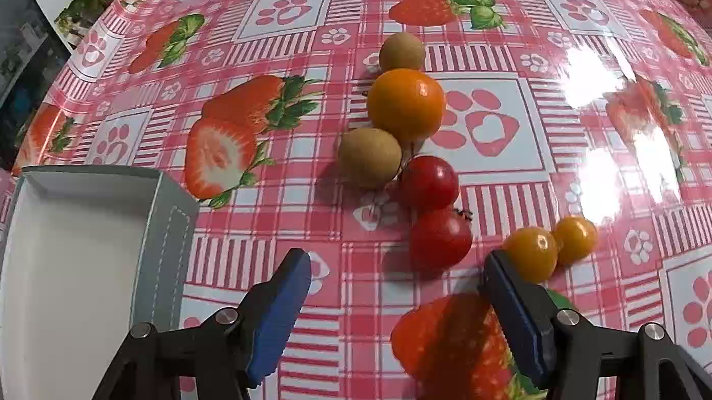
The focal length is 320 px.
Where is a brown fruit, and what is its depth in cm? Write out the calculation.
Pixel: (402, 51)
Opposite edges: (379, 52), (425, 50)
Span in pixels = √((425 − 379)² + (52 − 50)²) = 46 px
True span ≈ 2.5 cm
Depth = focal length × true span / span in pixels = 320 × 2.5 / 46 = 17.4 cm
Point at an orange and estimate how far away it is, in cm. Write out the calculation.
Pixel: (405, 101)
Opposite edges: (373, 83), (439, 124)
Span in pixels = √((439 − 373)² + (124 − 83)²) = 78 px
True span ≈ 3.4 cm
Depth = focal length × true span / span in pixels = 320 × 3.4 / 78 = 13.9 cm
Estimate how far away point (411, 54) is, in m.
0.160
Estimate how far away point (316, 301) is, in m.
0.119
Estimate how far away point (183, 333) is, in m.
0.063
